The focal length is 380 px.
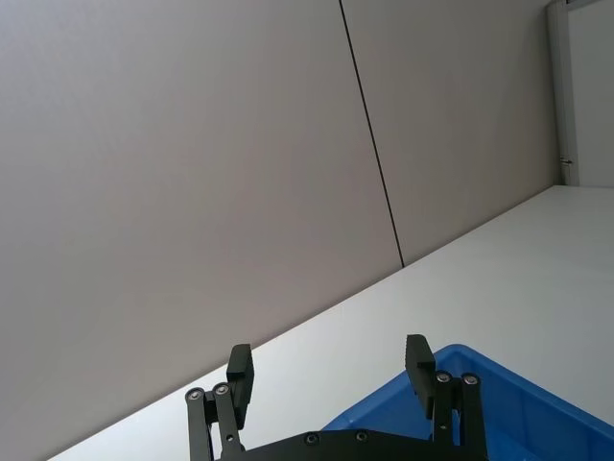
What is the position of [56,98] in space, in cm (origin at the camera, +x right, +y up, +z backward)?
(-27.4, 13.7, -40.6)

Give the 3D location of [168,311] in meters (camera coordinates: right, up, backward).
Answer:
(-0.182, -0.113, -0.490)

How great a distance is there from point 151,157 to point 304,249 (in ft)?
0.808

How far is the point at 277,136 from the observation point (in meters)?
0.523

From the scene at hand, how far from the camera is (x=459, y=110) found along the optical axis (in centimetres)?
66.1

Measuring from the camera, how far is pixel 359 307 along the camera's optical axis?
0.579 meters

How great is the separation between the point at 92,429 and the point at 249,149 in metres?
0.408

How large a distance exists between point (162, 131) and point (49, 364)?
30.3 centimetres

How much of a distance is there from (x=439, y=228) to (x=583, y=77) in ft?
1.256

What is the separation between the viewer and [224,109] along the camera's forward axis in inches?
19.12

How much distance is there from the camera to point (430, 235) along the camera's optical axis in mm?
678

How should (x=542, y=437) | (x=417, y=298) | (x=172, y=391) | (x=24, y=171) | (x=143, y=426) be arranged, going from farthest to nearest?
(x=417, y=298)
(x=172, y=391)
(x=143, y=426)
(x=24, y=171)
(x=542, y=437)

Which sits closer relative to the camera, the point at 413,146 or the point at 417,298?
the point at 417,298

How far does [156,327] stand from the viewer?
485 mm

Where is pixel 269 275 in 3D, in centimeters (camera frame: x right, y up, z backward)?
(-5.7, -7.2, -54.8)

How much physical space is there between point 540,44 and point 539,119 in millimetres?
140

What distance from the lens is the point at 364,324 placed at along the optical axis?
535 mm

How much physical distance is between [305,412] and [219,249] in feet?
0.754

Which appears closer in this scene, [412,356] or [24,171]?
[412,356]

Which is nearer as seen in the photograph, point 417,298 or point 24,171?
point 24,171

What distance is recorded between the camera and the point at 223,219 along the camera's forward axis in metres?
0.506

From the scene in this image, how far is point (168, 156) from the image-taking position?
464mm

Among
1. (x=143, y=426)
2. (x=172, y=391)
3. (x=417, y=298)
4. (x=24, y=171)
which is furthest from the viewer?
(x=417, y=298)
